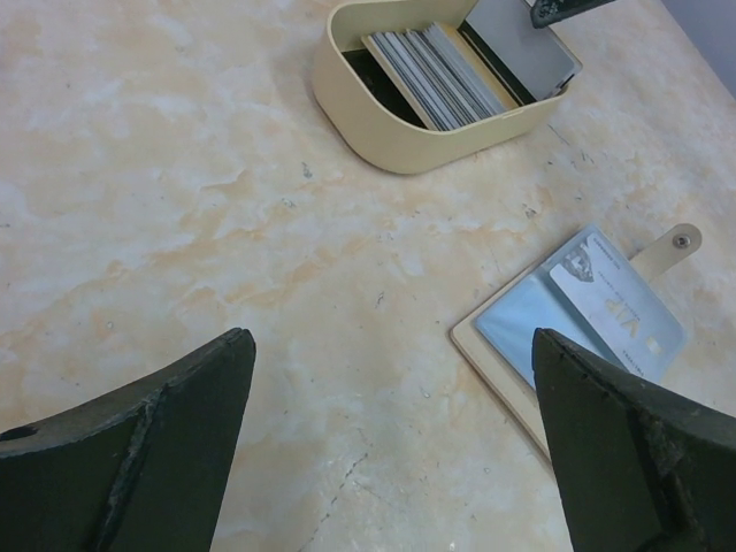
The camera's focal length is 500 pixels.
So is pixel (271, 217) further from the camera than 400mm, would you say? No
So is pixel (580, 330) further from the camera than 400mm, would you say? No
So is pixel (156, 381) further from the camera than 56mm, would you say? Yes
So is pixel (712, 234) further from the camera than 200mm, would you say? Yes
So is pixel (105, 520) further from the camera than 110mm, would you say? No
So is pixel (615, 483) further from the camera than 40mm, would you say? Yes
